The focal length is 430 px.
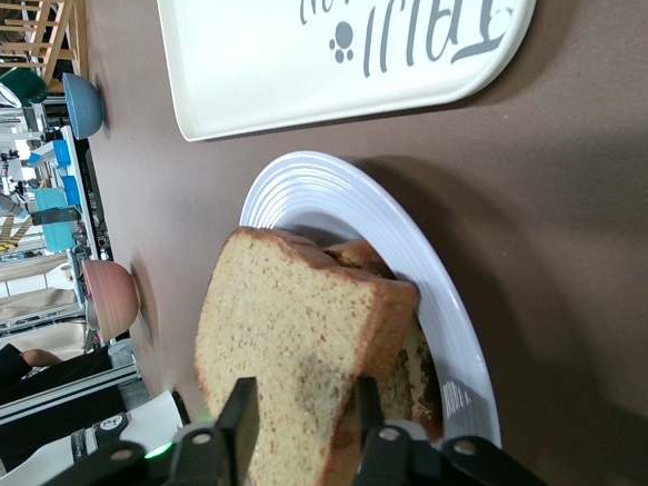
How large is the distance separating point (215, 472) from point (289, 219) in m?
0.158

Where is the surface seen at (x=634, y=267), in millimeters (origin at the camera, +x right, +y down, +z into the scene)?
(94, 7, 127)

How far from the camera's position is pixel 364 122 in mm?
216

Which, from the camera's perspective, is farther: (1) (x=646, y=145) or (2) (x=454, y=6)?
(2) (x=454, y=6)

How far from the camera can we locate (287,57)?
0.261 meters

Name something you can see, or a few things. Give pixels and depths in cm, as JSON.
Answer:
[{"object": "stacked sandwich", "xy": [415, 363], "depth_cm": 17.5}]

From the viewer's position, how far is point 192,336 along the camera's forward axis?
0.632 metres

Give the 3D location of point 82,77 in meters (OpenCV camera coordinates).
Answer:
(-0.506, -0.348, 0.905)

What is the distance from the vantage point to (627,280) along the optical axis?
0.129m

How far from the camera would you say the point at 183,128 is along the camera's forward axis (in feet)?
1.372

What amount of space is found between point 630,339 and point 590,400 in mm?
28

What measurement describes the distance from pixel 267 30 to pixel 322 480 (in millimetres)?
254

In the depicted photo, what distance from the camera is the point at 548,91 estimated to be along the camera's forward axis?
137 mm

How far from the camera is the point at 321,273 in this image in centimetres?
18.2

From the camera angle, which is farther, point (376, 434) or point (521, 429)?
point (521, 429)

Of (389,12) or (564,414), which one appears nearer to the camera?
(564,414)

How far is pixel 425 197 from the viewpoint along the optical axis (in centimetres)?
19.2

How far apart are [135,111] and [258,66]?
17.00 inches
